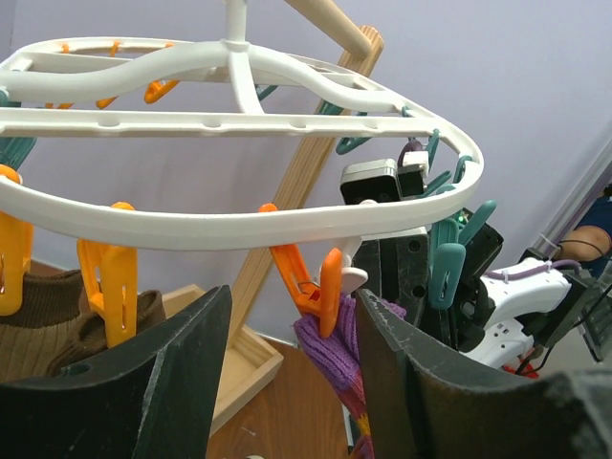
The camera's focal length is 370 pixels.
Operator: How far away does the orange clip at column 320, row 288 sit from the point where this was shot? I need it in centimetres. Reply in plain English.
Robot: The orange clip at column 320, row 288 is at a depth of 18.3 cm.
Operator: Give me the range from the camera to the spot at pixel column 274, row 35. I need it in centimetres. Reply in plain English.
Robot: The spot at pixel column 274, row 35 lies at roughly 62.1 cm from the camera.
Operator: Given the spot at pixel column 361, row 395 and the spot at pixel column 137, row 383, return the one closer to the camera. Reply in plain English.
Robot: Measured from the camera, the closer of the spot at pixel column 361, row 395 and the spot at pixel column 137, row 383 is the spot at pixel column 137, row 383.
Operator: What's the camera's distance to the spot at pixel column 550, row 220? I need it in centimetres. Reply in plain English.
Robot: Along the camera's viewing axis, the spot at pixel column 550, row 220 is 76.7 cm out.
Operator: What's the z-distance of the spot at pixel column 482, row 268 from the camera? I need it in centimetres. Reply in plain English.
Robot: The camera is separated from the spot at pixel column 482, row 268 by 34.7 cm.
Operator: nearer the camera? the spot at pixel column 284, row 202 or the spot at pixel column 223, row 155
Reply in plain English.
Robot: Between the spot at pixel column 284, row 202 and the spot at pixel column 223, row 155, the lens is nearest to the spot at pixel column 284, row 202.
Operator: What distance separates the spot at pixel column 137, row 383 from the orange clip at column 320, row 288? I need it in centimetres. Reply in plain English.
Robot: Going straight from the spot at pixel column 137, row 383 to the orange clip at column 320, row 288 covers 12.1 cm.
